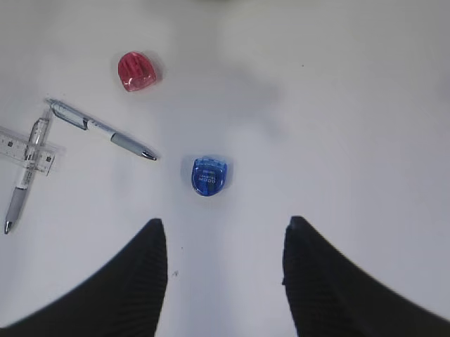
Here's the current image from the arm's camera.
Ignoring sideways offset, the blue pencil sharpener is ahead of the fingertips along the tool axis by 229 mm.
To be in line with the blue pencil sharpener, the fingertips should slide 13 mm left.
